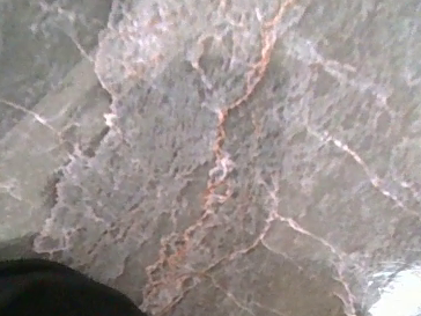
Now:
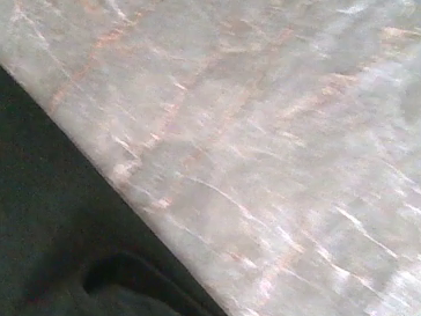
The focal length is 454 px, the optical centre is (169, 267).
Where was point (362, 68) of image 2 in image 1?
out of view
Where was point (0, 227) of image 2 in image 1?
out of view
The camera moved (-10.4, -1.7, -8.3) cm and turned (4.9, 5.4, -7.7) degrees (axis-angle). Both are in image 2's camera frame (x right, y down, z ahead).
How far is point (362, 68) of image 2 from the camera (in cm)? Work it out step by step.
In image 1: out of view, so can't triangulate
Estimated depth ≈ 14.6 cm
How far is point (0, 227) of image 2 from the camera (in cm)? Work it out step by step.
In image 1: out of view, so can't triangulate
Estimated depth ≈ 15.6 cm
